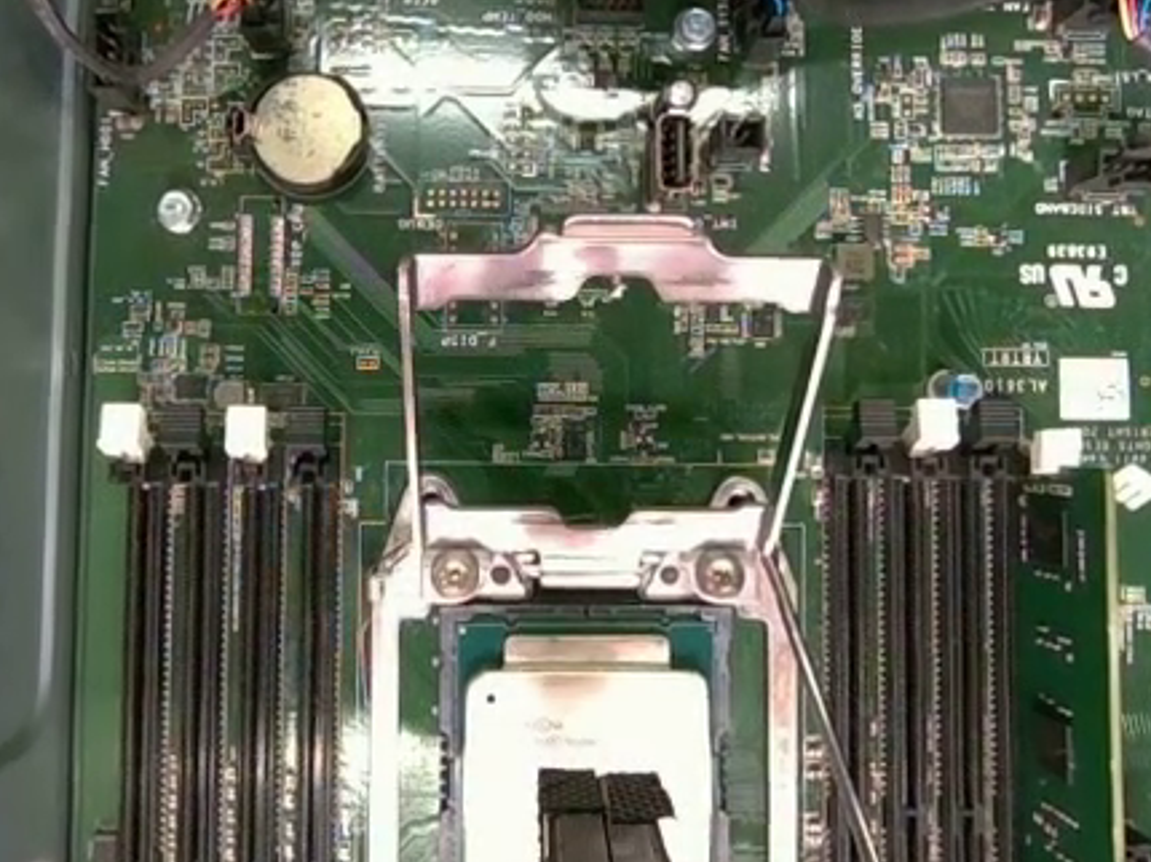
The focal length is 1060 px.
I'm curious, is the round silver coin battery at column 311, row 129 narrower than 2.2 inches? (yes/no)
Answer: yes
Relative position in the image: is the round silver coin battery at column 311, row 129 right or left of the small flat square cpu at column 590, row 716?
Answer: left
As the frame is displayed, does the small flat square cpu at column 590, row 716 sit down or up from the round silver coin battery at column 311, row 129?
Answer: down
